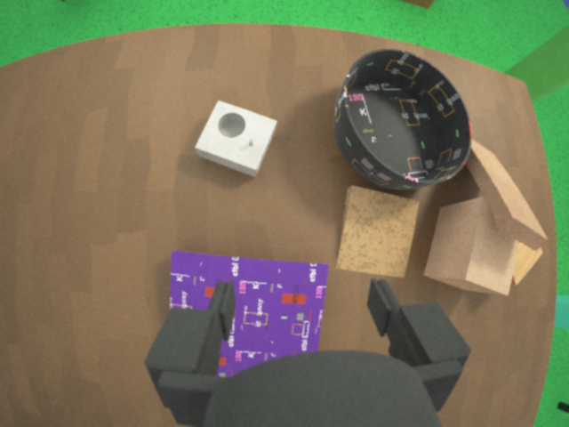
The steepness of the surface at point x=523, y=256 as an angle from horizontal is 0°.
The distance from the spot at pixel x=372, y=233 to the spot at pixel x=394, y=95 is 18.5 cm.
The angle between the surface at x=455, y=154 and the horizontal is 86°.
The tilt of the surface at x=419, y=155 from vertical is 90°.
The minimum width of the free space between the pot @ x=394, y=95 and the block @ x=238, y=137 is 6.3 cm.
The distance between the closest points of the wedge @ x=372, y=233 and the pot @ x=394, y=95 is 0.7 cm.
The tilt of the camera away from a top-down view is 10°.
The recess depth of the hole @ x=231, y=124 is 1.9 cm.
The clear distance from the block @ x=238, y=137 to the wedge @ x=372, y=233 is 9.9 cm.
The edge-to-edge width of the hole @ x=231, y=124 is 2.9 cm.
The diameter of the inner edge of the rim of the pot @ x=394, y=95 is 15.5 cm.
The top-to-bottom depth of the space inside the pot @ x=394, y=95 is 6.3 cm.
